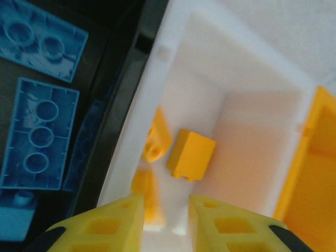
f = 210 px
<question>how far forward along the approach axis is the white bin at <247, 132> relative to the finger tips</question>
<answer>8.3 centimeters</answer>
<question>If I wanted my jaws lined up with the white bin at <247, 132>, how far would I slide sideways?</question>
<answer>right: 6.7 centimeters</answer>
